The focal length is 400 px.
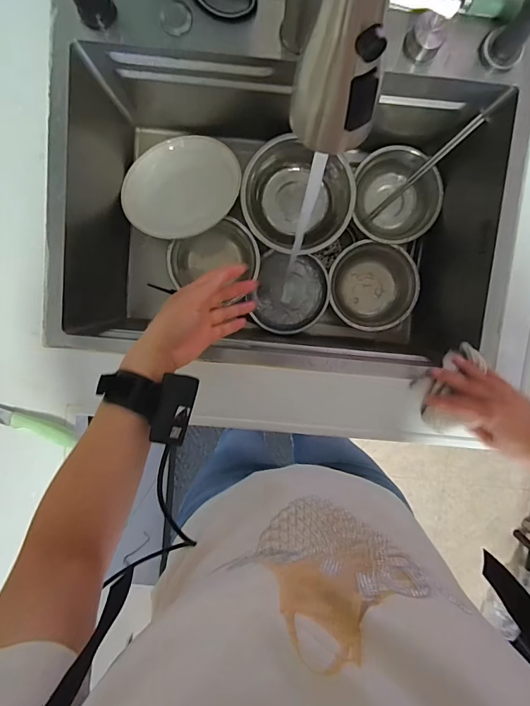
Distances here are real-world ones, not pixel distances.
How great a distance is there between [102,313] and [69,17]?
389mm

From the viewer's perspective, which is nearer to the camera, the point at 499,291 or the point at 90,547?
the point at 90,547

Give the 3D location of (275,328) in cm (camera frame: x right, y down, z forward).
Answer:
(1.8, -4.4, 72.7)

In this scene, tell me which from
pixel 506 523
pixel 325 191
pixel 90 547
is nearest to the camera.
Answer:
pixel 90 547

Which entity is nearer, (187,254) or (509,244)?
(509,244)

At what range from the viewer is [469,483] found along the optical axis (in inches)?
59.11

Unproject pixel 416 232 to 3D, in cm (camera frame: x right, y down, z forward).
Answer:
(26.5, -21.0, 70.6)

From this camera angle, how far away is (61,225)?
516mm

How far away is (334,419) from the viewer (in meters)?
0.590

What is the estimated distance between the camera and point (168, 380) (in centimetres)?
40.0

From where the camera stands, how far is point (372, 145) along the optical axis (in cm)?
71.0

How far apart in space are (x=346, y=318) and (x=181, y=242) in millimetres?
315

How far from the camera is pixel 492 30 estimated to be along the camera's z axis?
488 millimetres

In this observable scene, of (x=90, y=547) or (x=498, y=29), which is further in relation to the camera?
(x=498, y=29)

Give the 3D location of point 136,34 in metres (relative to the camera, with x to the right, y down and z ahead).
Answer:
(-0.159, -0.394, 0.498)

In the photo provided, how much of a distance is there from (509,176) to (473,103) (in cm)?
15.3

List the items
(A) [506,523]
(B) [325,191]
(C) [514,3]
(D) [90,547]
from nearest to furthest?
(D) [90,547] < (C) [514,3] < (B) [325,191] < (A) [506,523]

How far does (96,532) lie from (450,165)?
712 millimetres

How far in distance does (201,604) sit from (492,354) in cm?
49.4

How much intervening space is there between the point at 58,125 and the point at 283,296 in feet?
1.359

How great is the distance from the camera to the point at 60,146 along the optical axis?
1.673 feet

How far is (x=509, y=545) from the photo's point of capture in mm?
1529

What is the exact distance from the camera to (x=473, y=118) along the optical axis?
1.899 feet
